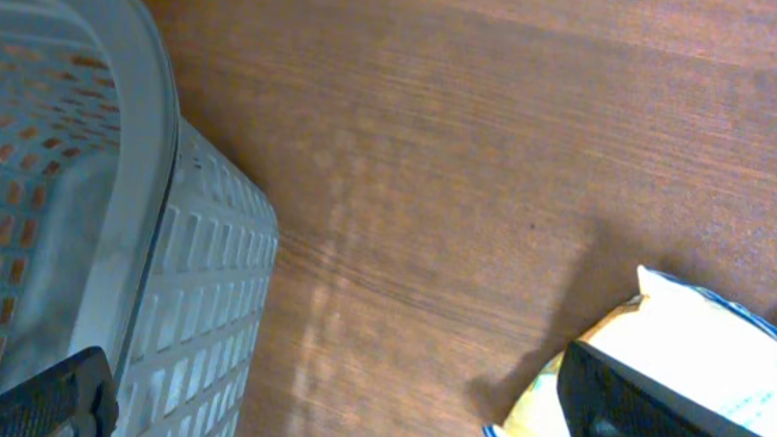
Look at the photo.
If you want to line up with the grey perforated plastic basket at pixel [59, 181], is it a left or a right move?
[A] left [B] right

A

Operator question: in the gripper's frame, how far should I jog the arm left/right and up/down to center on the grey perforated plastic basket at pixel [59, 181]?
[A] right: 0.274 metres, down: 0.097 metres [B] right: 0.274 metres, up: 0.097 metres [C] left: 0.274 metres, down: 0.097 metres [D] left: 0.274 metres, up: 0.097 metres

C

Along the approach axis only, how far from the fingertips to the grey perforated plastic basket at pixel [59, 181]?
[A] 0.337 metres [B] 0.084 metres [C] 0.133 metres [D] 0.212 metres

A

